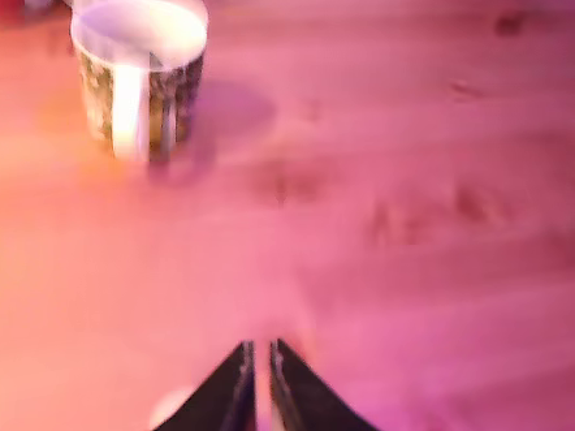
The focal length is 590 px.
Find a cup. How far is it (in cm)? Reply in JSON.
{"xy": [138, 41], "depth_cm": 40.3}
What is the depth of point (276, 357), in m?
0.117
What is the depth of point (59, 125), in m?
0.415
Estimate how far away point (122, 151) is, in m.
0.362
